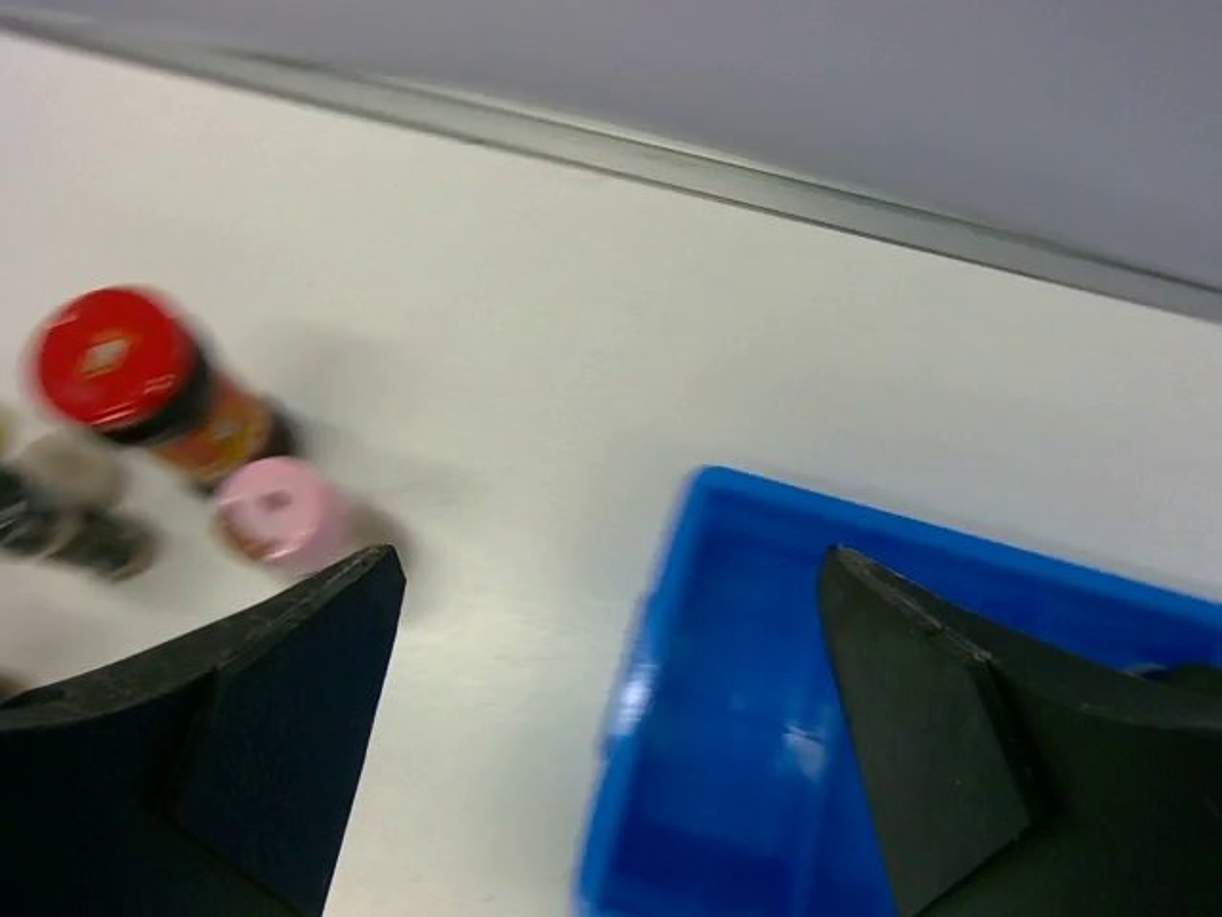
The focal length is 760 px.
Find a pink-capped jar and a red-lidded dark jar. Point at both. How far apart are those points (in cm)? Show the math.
Pink-capped jar: pixel (281, 514), depth ≈ 31.9 cm
Red-lidded dark jar: pixel (125, 371), depth ≈ 31.4 cm
Offset in the image plane ≈ 8.8 cm
Depth offset = 31.9 − 31.4 = 0.5 cm
Total distance = √(offset in the image plane² + depth offset²) = √(8.8² + 0.5²) = 8.8 cm
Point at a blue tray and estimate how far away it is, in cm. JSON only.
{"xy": [732, 812], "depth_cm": 37.0}
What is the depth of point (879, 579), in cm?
11.9
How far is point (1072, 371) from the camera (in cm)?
45.0
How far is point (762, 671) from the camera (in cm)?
39.2
